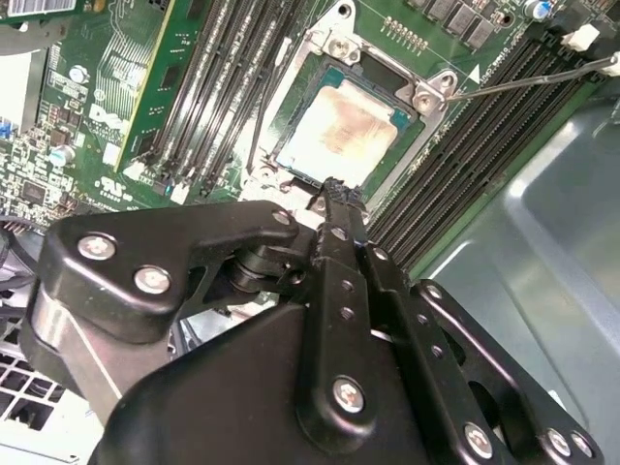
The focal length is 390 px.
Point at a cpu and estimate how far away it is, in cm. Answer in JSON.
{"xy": [339, 125], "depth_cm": 18.0}
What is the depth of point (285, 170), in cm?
19.7
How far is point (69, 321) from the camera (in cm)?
6.6
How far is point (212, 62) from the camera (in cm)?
17.1
